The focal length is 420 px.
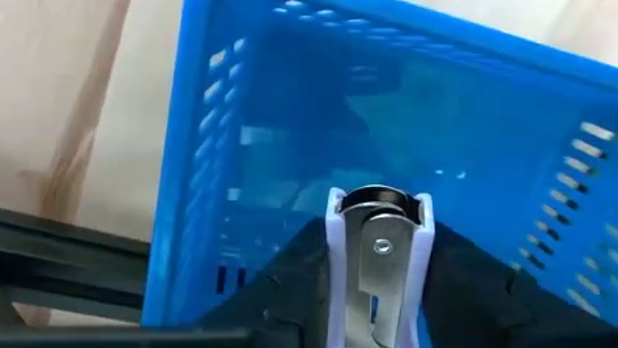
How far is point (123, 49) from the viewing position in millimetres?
130

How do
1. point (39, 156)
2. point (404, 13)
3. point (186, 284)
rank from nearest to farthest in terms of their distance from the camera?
1. point (404, 13)
2. point (186, 284)
3. point (39, 156)

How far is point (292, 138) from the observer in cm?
14.5

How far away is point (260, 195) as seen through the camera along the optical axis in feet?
0.502

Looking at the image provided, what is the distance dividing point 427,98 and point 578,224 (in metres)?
0.074

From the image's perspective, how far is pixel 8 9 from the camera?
0.121m

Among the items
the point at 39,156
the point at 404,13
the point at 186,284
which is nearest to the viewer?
the point at 404,13

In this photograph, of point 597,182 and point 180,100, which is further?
point 597,182

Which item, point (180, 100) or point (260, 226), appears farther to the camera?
point (260, 226)

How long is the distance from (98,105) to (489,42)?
0.382 feet

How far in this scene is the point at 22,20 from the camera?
0.403 ft

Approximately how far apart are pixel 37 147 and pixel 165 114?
4.2cm

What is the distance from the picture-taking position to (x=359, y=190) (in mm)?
91

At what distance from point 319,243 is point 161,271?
0.039 meters

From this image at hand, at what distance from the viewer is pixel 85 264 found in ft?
0.473

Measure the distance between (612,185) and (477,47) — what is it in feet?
0.308

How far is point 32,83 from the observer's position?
0.131m

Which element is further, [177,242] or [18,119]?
[18,119]

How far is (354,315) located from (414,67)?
0.084 metres

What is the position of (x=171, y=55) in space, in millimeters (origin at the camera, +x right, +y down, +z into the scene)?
(-43, -37, 134)

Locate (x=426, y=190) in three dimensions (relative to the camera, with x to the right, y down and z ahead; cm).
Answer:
(4.5, 0.6, 16.0)

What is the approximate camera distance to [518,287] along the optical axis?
0.067m

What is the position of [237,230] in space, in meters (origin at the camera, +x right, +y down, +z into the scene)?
(-0.026, 0.021, 0.157)
